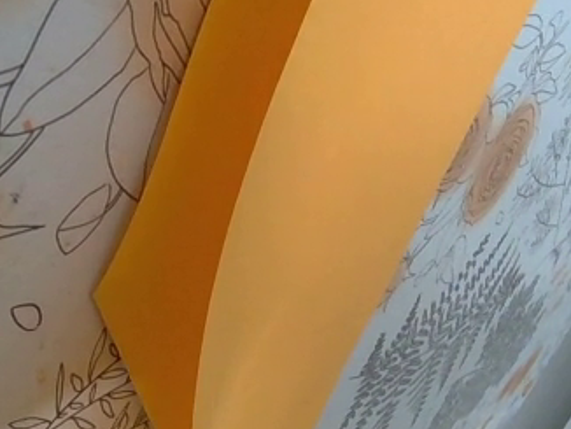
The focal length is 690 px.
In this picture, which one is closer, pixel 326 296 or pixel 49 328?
pixel 49 328

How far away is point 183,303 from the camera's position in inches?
3.48

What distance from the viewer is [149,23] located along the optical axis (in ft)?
0.257

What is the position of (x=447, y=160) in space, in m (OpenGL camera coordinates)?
(0.034, 0.012, -0.157)

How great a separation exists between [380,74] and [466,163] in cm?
9.0

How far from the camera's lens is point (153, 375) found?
0.091m

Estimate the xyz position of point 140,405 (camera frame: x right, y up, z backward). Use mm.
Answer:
(-25, -33, -116)

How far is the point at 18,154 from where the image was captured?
2.80 inches

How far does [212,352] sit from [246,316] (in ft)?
0.034

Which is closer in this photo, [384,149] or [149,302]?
[149,302]

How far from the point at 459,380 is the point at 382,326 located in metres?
0.156

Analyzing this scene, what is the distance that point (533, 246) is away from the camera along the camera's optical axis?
32.0cm

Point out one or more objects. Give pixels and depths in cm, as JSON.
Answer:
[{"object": "paper", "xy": [274, 296], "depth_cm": 11.0}]

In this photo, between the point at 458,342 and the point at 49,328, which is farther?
the point at 458,342

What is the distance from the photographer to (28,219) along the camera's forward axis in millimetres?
76

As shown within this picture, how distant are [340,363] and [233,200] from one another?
84 mm

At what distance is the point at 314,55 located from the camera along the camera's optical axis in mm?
88

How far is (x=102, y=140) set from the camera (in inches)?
3.16
